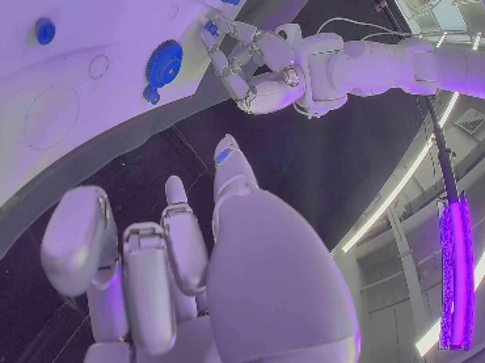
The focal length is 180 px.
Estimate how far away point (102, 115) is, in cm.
18.4
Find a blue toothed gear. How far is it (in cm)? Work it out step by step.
Location: (164, 64)
Edges: (147, 99), (176, 41)
Size in the image = √((176 − 147)² + (99 − 41)²) = 65 px
Physical size ≈ 7.8 cm
Depth = focal length × physical size ÷ size in the image = 180 × 7.8 ÷ 65 = 21.6 cm
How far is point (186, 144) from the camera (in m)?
0.876
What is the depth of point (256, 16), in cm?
30.6
